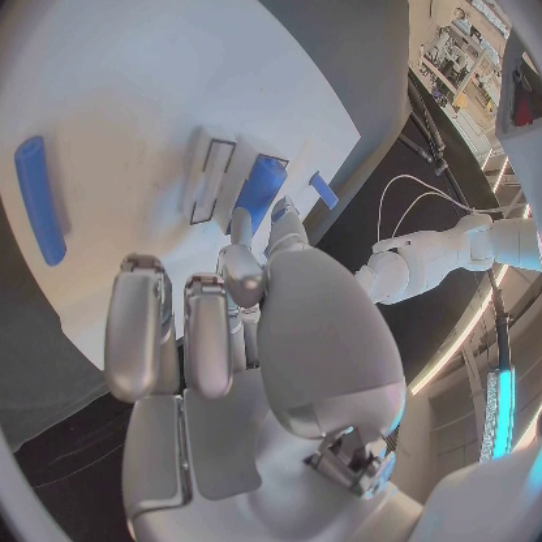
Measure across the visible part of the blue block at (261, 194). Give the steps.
Real size ≈ 2.4 cm
Opposite edges: (244, 186), (273, 200)
Size in the image = √((273 - 244)² + (200 - 186)²) = 32 px
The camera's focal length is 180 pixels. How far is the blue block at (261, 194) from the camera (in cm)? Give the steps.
Distance from the camera = focal length · real size / size in the image = 180 · 2.4 / 32 = 13.5 cm
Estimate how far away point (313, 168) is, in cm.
22.4
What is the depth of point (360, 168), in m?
0.414
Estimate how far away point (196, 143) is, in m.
0.091
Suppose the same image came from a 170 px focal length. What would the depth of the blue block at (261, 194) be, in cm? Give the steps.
Distance from the camera = focal length · real size / size in the image = 170 · 2.4 / 32 = 12.8 cm
